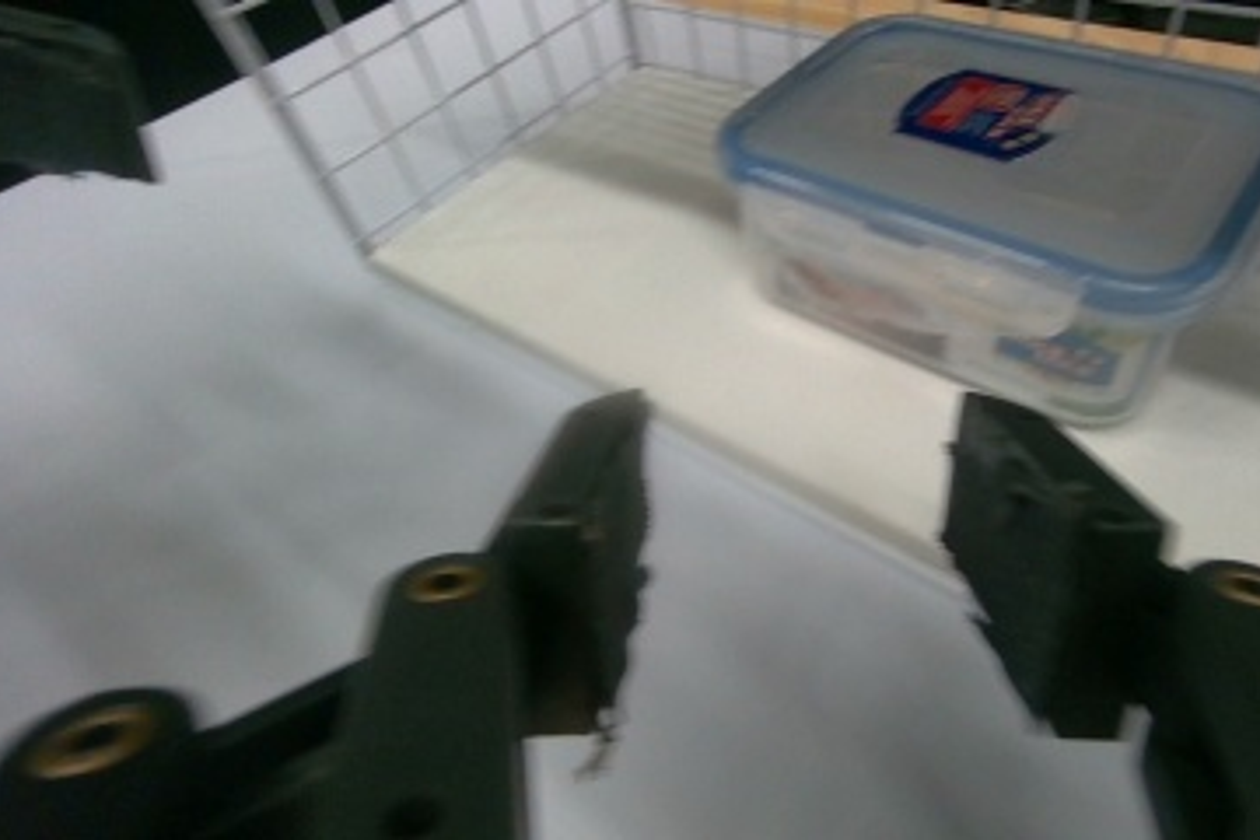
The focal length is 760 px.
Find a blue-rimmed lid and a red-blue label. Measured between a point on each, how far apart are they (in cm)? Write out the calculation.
Blue-rimmed lid: pixel (1097, 159), depth ~ 16.8 cm
Red-blue label: pixel (978, 113), depth ~ 18.6 cm
Gap in the image plane ~ 2.7 cm
Depth gap = 18.6 - 16.8 = 1.8 cm
Total distance = sqrt(gap in the image plane**2 + depth gap**2) = sqrt(2.7**2 + 1.8**2) = 3.2 cm
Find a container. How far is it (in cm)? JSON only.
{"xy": [1020, 194], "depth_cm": 16.4}
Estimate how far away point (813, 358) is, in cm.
21.2
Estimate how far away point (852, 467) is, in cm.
18.7
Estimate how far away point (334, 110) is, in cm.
38.4
